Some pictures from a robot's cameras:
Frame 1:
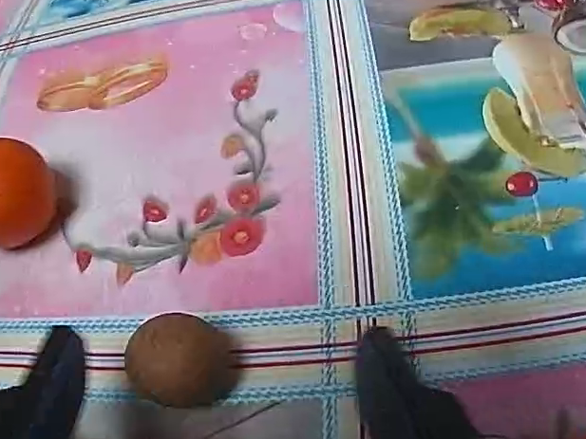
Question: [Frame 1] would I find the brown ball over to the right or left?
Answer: left

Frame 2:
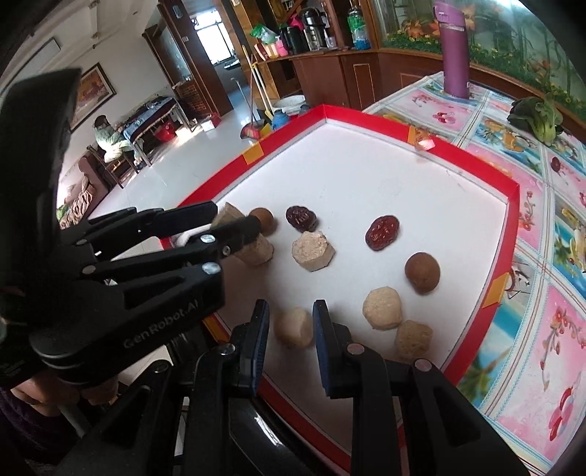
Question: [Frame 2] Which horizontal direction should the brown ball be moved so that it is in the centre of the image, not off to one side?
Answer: left

